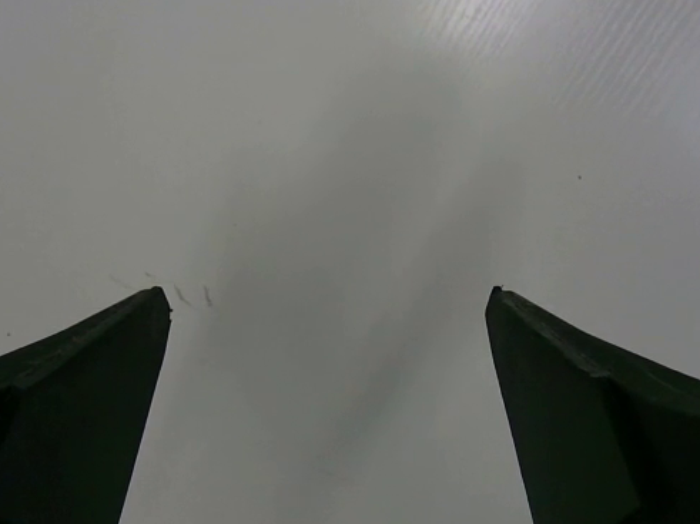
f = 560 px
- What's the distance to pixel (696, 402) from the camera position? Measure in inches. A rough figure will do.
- 3 in
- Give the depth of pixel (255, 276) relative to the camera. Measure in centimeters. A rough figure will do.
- 32 cm
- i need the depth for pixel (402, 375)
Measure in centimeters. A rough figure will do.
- 33 cm
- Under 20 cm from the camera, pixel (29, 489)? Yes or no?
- Yes
